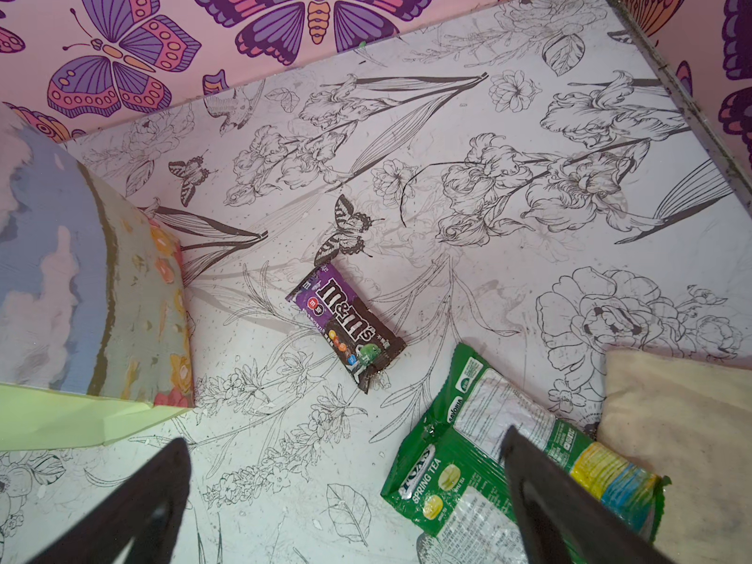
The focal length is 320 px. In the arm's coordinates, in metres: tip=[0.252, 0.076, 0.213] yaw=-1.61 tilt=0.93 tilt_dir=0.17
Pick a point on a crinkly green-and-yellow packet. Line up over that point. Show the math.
Crinkly green-and-yellow packet: at (445, 484)
Going straight down, the gripper lands at: (408, 445)
Offset right in the picture ≈ 0.027 m
Offset up in the picture ≈ -0.023 m
Picture right, in the arm's axes = (cos(yaw), sin(yaw)) = (cos(-1.61), sin(-1.61)) = (-0.039, -0.999)
Picture up, in the arm's axes = (-sin(yaw), cos(yaw)) = (0.999, -0.039)
Move = offset right × picture right + offset up × picture up = 0.027 × (-0.039, -0.999) + (-0.023) × (0.999, -0.039) = (-0.024, -0.026) m
Goal = tip + move = (0.252, 0.076) + (-0.024, -0.026) = (0.228, 0.050) m
Distance to move = √((-0.024)² + (-0.026)²) = 0.035 m
Lined up before the move (within 0.02 m)? 0.035 ≥ 0.02, so no
